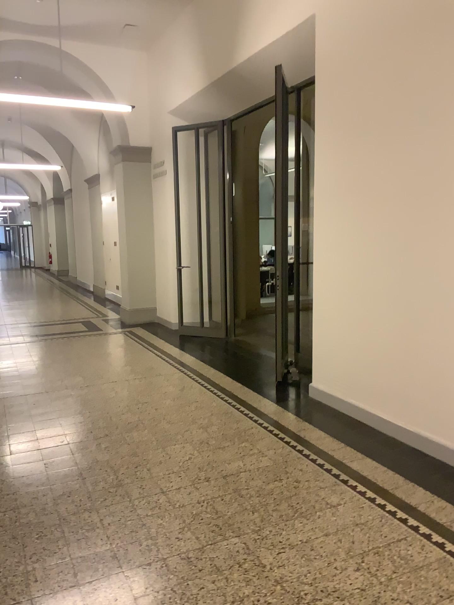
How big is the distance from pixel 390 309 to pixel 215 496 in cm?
187

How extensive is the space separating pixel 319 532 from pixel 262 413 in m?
1.75

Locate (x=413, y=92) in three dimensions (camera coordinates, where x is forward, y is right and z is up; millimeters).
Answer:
(3379, 1263, 1371)

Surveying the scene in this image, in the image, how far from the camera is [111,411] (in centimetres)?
434

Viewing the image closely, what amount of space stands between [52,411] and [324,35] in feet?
12.9

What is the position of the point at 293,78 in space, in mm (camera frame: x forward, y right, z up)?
(4617, 618, 2004)

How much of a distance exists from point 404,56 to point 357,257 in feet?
4.83

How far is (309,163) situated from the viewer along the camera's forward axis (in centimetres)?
457

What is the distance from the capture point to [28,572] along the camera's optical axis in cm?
230

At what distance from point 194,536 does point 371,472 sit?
126cm

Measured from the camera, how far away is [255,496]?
2932 mm

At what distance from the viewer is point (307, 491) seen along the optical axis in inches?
117

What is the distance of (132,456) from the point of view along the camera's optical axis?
347 cm

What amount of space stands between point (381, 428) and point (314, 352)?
3.25ft

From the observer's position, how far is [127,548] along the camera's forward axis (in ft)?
8.08

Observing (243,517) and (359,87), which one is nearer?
(243,517)

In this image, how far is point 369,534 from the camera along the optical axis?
255 centimetres

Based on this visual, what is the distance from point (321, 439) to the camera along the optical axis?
12.2 feet

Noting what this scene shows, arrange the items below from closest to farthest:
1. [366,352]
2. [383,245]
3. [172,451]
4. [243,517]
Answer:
[243,517] → [172,451] → [383,245] → [366,352]

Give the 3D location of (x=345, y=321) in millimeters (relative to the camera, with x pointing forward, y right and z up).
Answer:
(4238, 1006, -216)

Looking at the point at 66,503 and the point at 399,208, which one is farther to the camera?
the point at 399,208

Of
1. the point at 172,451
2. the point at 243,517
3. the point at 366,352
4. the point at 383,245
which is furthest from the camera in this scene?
the point at 366,352

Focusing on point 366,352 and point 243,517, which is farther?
point 366,352
